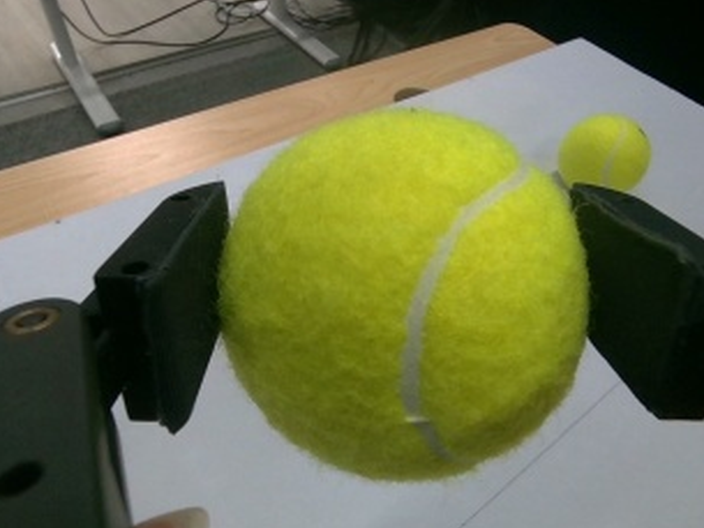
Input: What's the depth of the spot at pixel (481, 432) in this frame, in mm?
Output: 66 mm.
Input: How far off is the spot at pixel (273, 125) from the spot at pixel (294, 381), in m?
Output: 0.438 m.
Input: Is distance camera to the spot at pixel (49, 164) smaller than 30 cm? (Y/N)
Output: N.
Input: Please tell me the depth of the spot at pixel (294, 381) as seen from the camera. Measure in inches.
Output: 2.6 in.
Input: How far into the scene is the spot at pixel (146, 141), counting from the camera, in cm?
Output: 44.3 cm.
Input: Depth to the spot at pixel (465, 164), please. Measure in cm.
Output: 6.7 cm.
